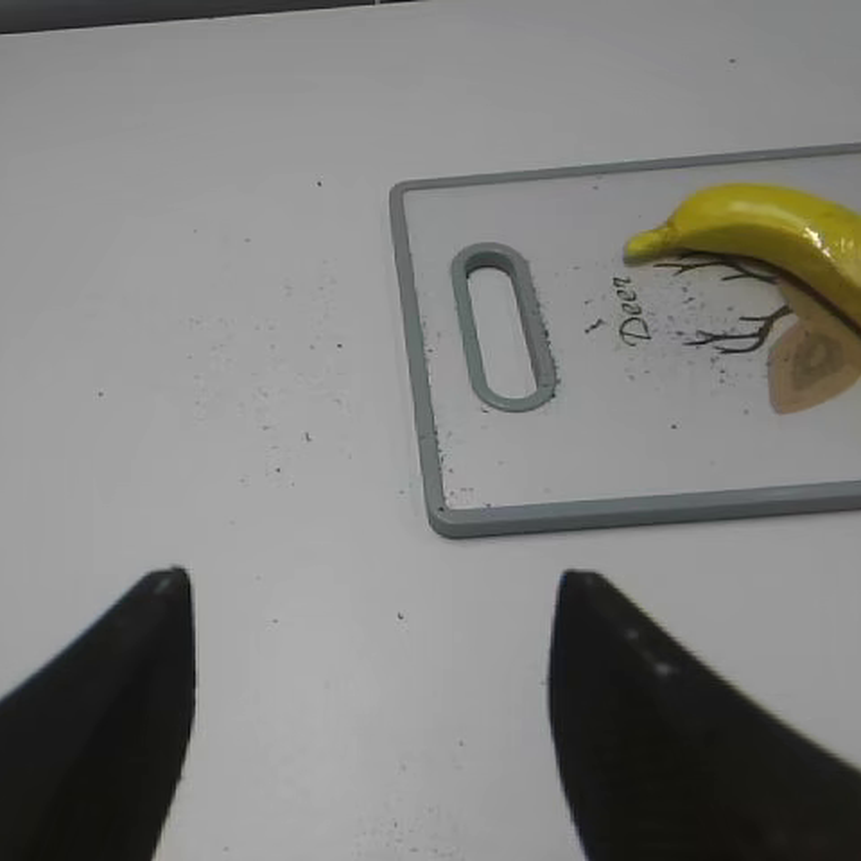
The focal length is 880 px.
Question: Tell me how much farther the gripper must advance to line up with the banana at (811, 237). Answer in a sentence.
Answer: The banana at (811, 237) lies ahead of the gripper tips, along the gripper axis, by 12.5 inches.

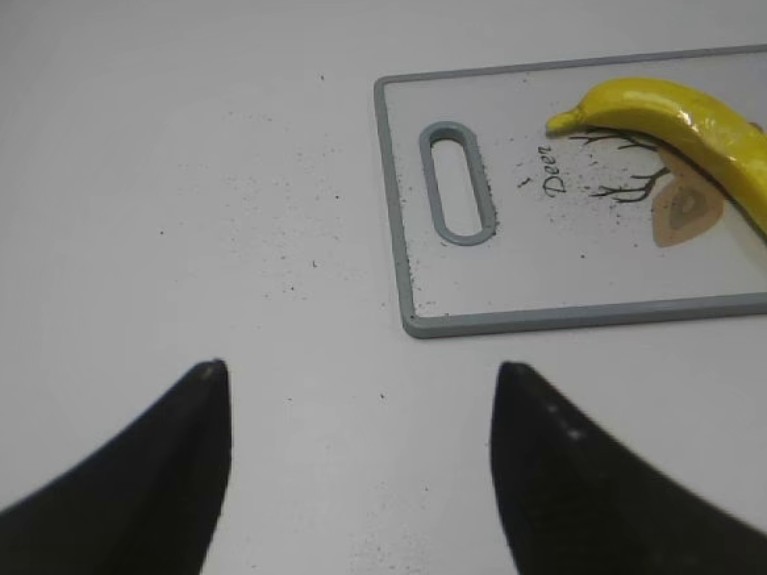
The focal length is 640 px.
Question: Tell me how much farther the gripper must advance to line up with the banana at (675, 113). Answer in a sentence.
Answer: The banana at (675, 113) lies ahead of the gripper tips, along the gripper axis, by 12.7 inches.

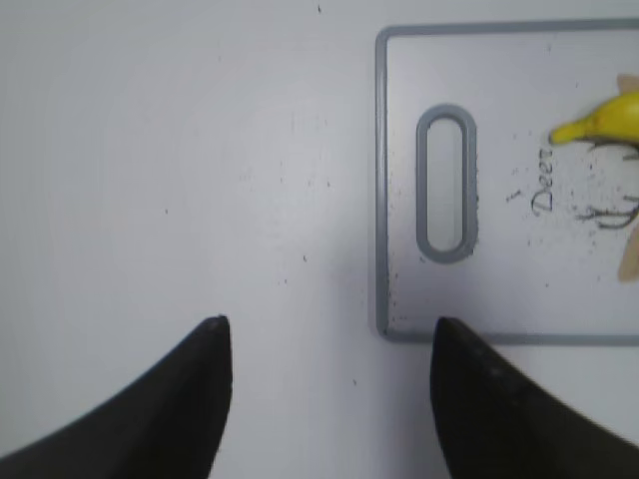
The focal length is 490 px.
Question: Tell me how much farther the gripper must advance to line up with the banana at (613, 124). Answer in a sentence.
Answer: The banana at (613, 124) lies ahead of the gripper tips, along the gripper axis, by 8.2 inches.

